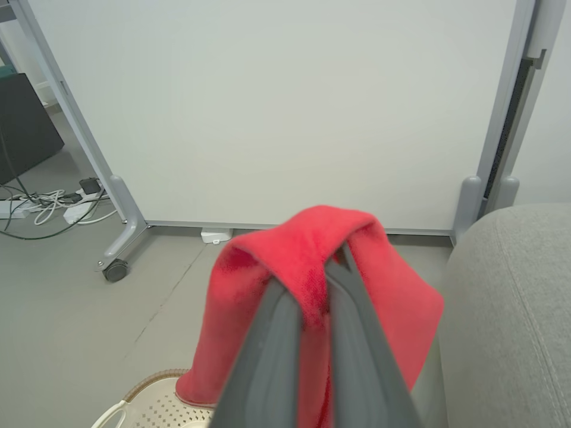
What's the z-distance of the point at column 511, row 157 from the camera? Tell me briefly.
Close to 55.5 cm.
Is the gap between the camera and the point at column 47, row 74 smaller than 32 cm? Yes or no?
no
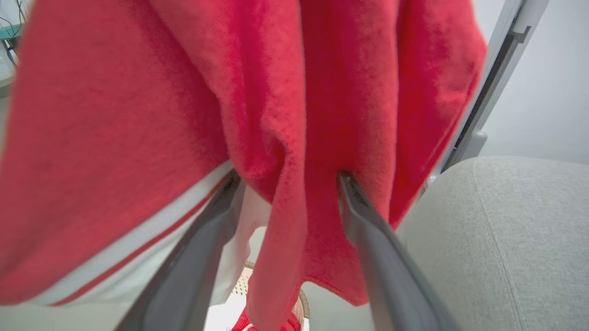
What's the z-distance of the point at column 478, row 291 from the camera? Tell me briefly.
Close to 23.7 cm.
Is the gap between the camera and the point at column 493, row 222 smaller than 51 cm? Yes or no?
yes
